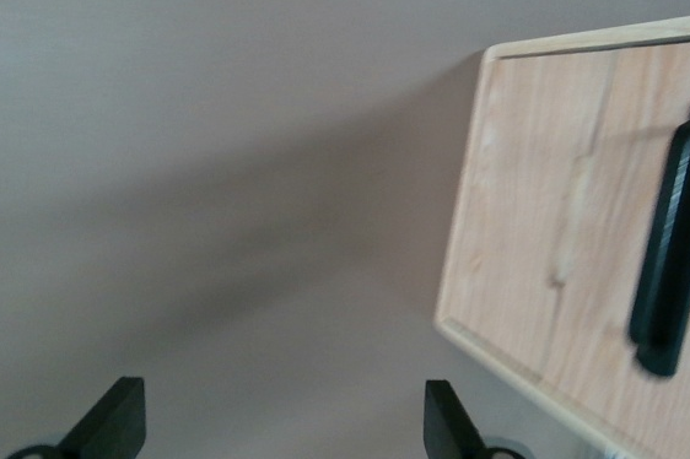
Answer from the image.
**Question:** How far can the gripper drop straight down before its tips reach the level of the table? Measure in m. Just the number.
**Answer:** 0.300

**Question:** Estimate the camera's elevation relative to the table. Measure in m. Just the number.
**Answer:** 0.439

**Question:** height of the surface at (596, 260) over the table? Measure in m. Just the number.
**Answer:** 0.191

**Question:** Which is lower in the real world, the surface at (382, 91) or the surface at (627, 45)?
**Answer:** surface at (382, 91)

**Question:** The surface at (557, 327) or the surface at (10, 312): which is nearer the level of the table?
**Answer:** surface at (10, 312)

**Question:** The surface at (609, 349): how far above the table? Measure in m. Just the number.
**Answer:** 0.218

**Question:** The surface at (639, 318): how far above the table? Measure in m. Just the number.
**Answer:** 0.248

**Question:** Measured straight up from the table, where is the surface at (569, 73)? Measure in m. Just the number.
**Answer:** 0.127

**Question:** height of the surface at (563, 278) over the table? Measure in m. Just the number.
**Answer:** 0.164

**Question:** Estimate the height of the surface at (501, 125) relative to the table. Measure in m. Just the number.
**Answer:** 0.054

